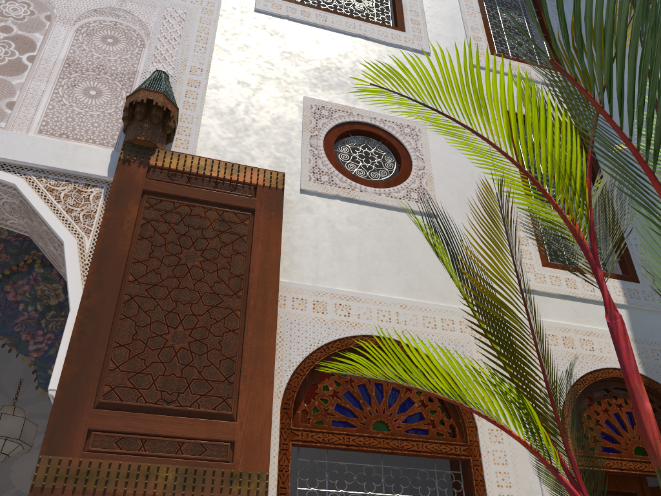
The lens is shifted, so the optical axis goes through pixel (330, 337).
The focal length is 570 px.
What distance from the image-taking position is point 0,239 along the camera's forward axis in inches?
80.3

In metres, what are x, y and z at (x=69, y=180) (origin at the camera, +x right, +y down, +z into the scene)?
(-0.88, -0.53, 1.91)

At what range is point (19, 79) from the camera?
208 centimetres

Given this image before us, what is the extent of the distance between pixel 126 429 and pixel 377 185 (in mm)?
1387

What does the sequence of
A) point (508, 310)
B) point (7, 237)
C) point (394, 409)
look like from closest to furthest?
point (508, 310), point (394, 409), point (7, 237)

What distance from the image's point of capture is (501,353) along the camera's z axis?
1134 millimetres

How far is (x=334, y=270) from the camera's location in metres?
2.01

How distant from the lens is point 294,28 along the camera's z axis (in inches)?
106

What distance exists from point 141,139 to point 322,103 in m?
0.85

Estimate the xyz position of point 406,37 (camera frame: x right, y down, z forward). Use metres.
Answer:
(0.39, -1.53, 2.88)

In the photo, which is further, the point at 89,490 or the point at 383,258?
the point at 383,258

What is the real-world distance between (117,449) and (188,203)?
87 centimetres

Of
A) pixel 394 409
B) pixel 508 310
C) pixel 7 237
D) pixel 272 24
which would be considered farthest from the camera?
pixel 272 24

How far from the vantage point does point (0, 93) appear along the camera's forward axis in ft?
6.63

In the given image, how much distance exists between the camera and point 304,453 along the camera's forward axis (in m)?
4.08

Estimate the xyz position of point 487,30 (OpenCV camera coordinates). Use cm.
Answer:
(87, -171, 315)

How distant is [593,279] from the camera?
2333 millimetres

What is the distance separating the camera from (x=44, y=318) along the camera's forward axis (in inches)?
76.7

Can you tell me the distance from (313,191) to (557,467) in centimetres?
146

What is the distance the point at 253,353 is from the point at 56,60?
1.47 meters

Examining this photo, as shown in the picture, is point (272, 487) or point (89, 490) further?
point (272, 487)

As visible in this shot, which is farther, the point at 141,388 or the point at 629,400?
the point at 629,400

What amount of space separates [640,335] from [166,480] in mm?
1862
